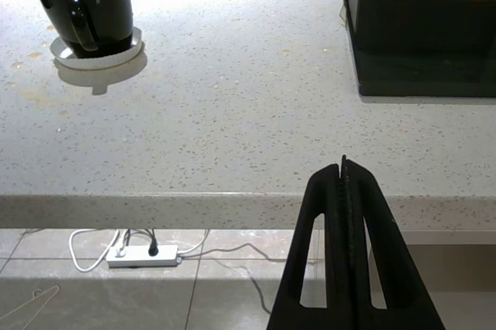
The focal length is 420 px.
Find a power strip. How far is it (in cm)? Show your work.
Location: (129, 257)
Opposite edges: (105, 257), (178, 255)
Apparent size = sqrt((178 - 105)^2 + (257 - 255)^2) = 73 px
Physical size: about 22.3 cm
Depth = focal length * physical size / apparent size = 420 * 22.3 / 73 = 128.3 cm
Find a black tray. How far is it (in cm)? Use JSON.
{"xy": [395, 74], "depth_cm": 43.1}
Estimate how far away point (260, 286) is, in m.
1.24
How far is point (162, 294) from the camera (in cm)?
120.9
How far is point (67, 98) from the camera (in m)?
0.38
